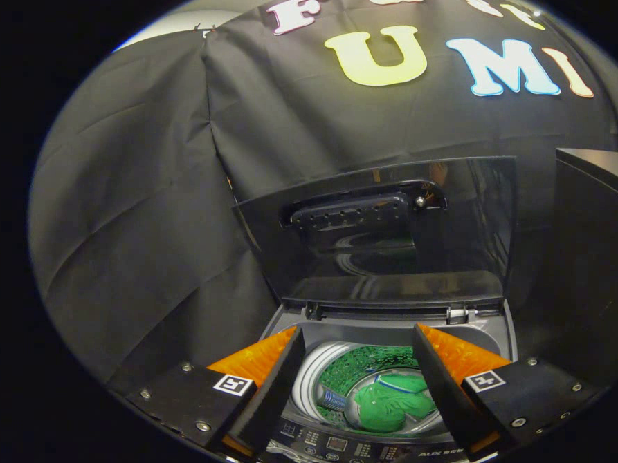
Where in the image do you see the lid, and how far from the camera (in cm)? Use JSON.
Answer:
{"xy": [383, 233], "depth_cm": 25.9}

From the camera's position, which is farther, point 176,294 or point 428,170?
point 176,294

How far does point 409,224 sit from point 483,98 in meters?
0.639

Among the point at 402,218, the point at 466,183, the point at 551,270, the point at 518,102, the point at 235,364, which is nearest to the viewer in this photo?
the point at 235,364

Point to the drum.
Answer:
(310, 379)

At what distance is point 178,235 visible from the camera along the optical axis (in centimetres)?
61.1

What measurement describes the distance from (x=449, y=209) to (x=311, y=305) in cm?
27.2

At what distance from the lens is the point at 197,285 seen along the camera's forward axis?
636mm

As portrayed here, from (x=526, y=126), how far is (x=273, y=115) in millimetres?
826

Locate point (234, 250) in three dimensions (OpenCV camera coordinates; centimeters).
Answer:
(-25.6, 7.1, 73.9)

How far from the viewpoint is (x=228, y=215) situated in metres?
0.729

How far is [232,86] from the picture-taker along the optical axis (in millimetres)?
616

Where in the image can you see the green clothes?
(389,403)

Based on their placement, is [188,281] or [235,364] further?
[188,281]

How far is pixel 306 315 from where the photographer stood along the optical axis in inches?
13.61

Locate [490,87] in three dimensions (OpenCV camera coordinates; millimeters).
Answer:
(517, -542, 387)

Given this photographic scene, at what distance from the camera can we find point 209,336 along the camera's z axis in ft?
2.068

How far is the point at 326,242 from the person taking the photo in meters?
0.300

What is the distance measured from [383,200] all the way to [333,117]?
527mm

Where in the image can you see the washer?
[500, 331]

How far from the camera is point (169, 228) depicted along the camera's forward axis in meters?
0.590
